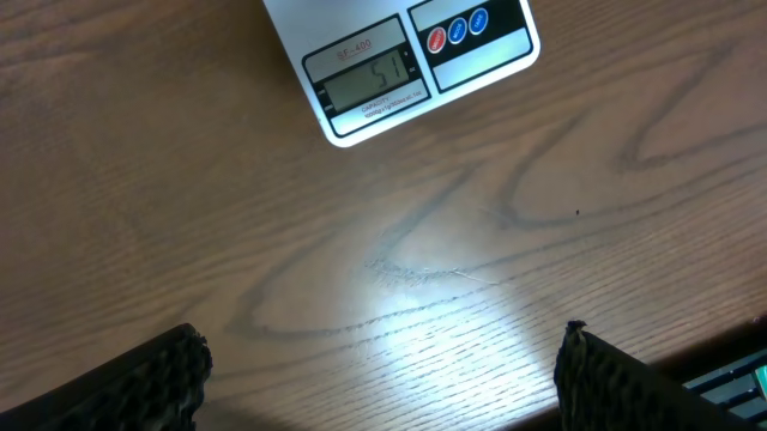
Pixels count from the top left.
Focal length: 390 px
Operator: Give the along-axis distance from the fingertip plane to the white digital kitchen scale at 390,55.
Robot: approximately 195 millimeters
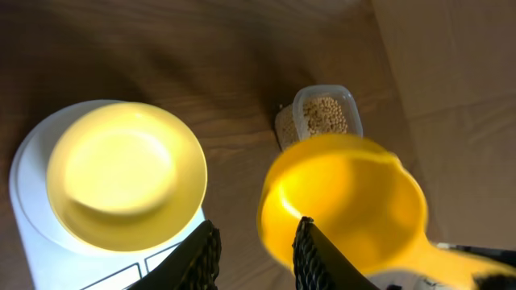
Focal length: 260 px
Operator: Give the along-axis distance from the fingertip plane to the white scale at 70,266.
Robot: approximately 78 millimeters
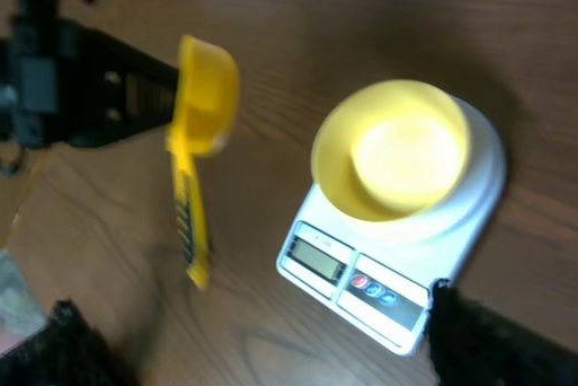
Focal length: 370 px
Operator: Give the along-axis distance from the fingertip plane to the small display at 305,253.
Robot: approximately 245 millimeters
